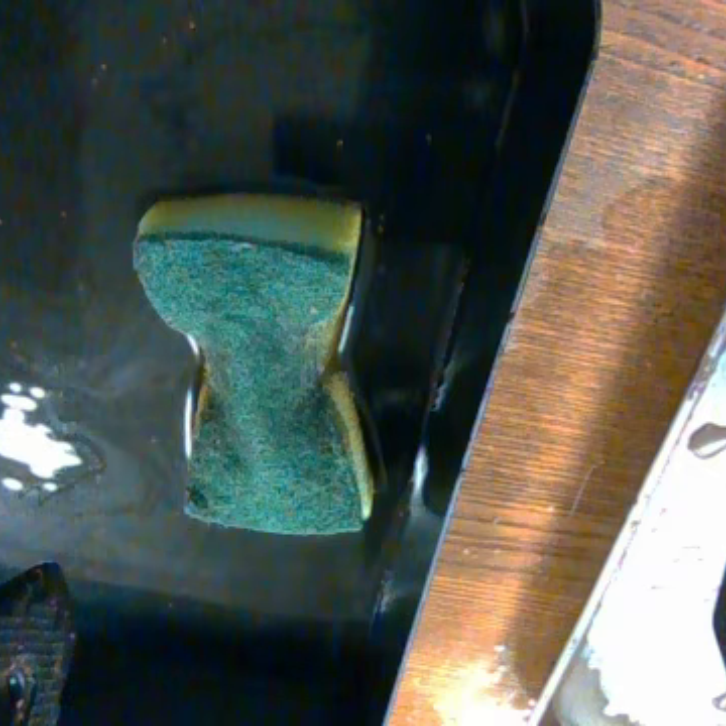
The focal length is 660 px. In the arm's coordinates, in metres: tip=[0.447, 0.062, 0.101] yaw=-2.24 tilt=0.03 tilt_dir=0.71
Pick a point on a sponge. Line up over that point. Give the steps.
Sponge: at (243, 255)
Going straight down, the gripper lands at: (409, 319)
Gap right in the image ≈ -0.039 m
Gap up in the image ≈ 0.028 m
Image right, in the arm's axes = (cos(yaw), sin(yaw)) = (cos(-2.24), sin(-2.24)) = (-0.620, -0.784)
Image up, in the arm's axes = (-sin(yaw), cos(yaw)) = (0.784, -0.620)
Move = gap right × image right + gap up × image up = -0.039 × (-0.620, -0.784) + 0.028 × (0.784, -0.620) = (0.046, 0.013) m
Goal = tip + move = (0.447, 0.062) + (0.046, 0.013) = (0.493, 0.075) m
Distance to move = √(0.046² + 0.013²) = 0.048 m
Lined up already (within 0.02 m)? 0.048 ≥ 0.02, so no
